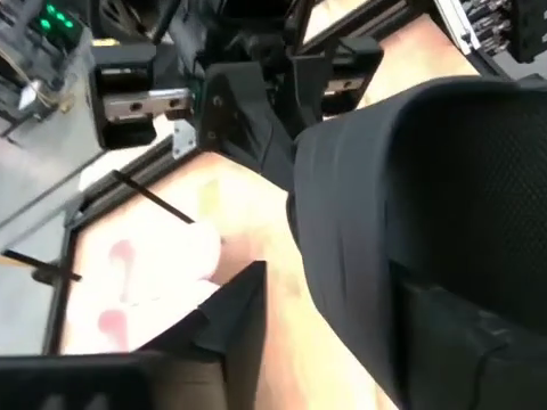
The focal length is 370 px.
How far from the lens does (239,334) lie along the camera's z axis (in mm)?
71

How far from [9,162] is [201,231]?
3.883 metres

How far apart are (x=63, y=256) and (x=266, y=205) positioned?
438 mm

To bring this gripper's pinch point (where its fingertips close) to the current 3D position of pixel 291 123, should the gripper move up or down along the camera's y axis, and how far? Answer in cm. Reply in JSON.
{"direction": "up", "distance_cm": 6.7}

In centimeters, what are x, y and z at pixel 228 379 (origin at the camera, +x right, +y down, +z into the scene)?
(-0.8, 3.1, 6.5)

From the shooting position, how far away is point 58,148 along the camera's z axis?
9.894 feet

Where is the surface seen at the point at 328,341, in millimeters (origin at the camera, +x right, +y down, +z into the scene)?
(56, 139, 372)

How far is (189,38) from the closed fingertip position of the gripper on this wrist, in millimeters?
164

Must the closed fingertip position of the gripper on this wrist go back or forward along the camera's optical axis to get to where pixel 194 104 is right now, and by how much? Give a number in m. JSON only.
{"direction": "forward", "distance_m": 0.095}

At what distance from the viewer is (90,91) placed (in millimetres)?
171

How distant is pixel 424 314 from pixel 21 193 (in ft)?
11.762

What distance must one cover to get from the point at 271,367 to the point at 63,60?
438.0cm

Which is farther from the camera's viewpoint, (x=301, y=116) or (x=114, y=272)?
(x=114, y=272)

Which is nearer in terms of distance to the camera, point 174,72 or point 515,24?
point 174,72

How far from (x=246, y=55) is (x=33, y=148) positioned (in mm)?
3791

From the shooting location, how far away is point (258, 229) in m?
0.498

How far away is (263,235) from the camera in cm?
48.7

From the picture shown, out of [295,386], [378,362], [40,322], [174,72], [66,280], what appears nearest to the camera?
[378,362]

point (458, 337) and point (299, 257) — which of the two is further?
point (299, 257)

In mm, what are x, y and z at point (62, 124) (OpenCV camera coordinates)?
(-1820, -692, 3230)

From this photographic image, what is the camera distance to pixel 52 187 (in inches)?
108.14

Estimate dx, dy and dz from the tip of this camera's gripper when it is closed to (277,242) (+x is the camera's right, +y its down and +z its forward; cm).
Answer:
(-0.9, 2.7, 36.0)

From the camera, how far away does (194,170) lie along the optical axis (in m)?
0.645

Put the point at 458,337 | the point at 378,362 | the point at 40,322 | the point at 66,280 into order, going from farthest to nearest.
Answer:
the point at 40,322
the point at 66,280
the point at 378,362
the point at 458,337

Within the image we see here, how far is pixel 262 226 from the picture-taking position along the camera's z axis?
1.627ft

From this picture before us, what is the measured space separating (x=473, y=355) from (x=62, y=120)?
3.820m

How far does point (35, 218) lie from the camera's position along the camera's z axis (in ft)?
8.855
